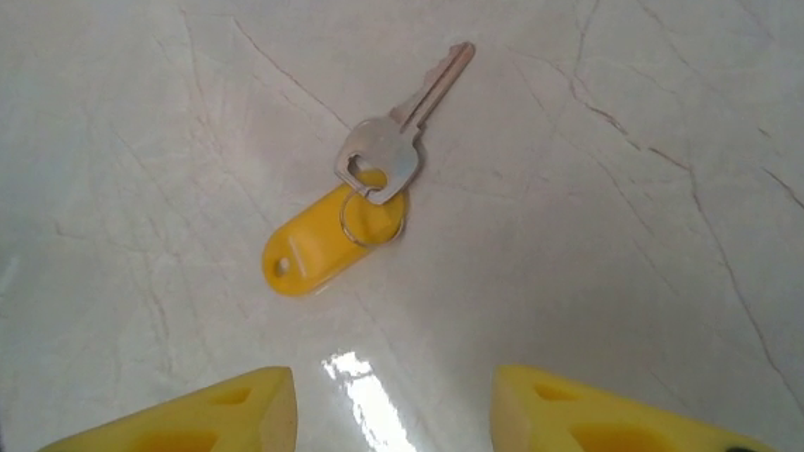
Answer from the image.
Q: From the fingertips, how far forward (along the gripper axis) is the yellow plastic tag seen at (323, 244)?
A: The yellow plastic tag seen at (323, 244): 6.7 centimetres.
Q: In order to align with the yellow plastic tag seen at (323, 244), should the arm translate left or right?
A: Going by the photo, left.
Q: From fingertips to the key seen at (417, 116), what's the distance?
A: 8.5 centimetres from the fingertips.
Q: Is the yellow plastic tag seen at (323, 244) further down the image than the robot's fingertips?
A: No.
